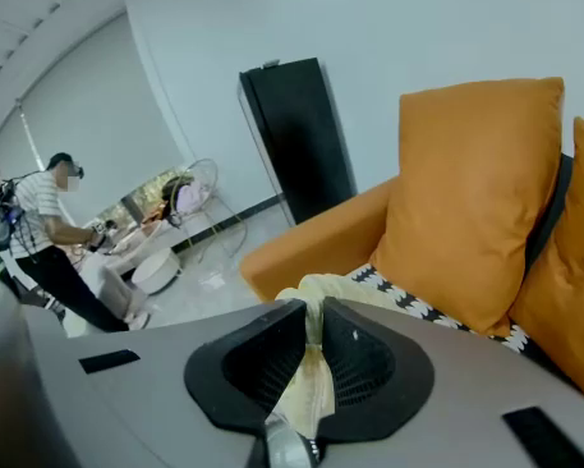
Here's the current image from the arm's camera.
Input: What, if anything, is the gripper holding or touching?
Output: The gripper is holding a pale yellow piece of cloth.
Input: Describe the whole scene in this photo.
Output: A gripper with black jaws holds a pale yellow cloth in a room with white walls, in front of an orange sofa with large orange cushions. A tall black object stands against the wall behind it. On the left, a person in a striped shirt, dark trousers and a cap leans toward some items near a window.
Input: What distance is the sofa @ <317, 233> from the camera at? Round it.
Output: 46 cm
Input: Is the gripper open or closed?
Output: Mostly closed, pinching something
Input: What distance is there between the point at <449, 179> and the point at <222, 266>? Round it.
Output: 149 cm
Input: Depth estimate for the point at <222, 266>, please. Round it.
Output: 146 cm
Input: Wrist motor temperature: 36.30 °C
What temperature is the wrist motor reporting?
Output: The wrist motor is reporting 36.30 °C.
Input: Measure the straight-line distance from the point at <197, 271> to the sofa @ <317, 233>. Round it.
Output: 139 cm
